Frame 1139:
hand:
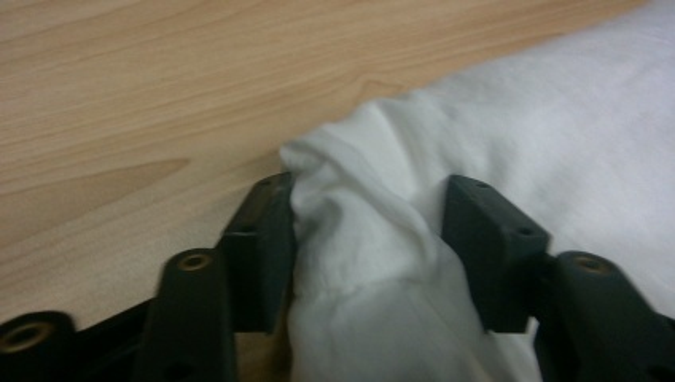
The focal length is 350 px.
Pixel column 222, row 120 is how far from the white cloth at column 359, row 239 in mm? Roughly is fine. Estimated: 71 millimeters.
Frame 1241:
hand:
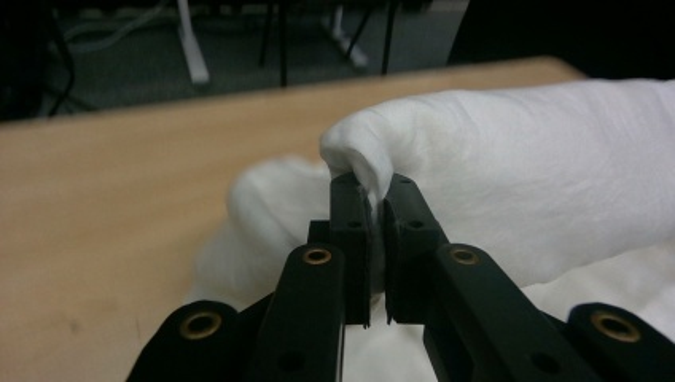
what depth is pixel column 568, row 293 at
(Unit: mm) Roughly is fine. Roughly 246 millimeters.
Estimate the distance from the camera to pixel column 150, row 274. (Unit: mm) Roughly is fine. About 225 millimeters.
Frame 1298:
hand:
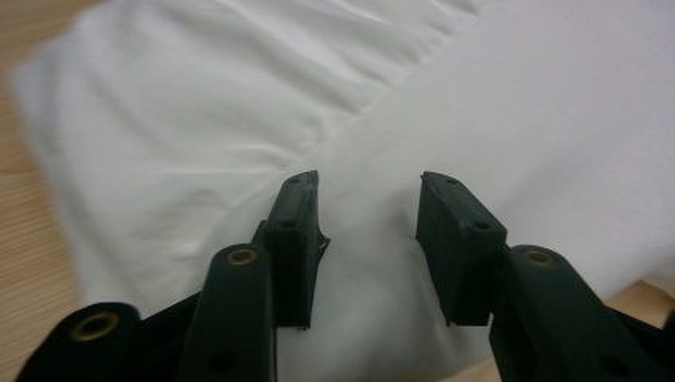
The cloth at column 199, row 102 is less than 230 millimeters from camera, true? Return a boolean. true
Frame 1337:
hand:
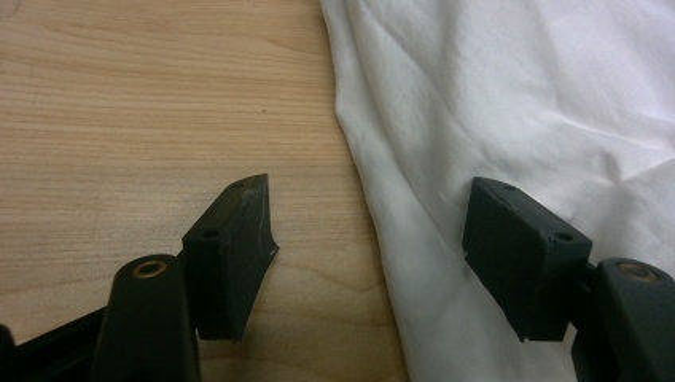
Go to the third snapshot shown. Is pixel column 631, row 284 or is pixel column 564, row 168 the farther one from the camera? Pixel column 564, row 168 is further.
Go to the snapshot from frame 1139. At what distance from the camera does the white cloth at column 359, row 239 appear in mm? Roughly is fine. 88 millimeters from the camera.
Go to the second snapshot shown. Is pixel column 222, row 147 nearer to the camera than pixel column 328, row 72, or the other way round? pixel column 222, row 147
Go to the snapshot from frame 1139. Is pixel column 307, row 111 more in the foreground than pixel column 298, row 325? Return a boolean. false
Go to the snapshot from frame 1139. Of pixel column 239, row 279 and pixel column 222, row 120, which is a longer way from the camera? Pixel column 222, row 120 lies farther out.
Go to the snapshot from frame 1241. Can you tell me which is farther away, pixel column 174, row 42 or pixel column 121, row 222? Pixel column 174, row 42, it's more distant.
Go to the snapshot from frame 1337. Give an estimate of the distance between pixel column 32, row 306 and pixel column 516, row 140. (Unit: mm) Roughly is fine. About 138 millimeters apart.
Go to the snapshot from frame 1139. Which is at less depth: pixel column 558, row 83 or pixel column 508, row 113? Pixel column 508, row 113 is closer.
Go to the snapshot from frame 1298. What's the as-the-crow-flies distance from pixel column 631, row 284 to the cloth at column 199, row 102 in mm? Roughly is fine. approx 192 millimeters
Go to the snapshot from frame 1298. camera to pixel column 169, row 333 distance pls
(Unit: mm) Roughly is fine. Looks like 65 millimeters.
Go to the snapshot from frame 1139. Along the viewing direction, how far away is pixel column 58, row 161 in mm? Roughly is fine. 113 millimeters, roughly.
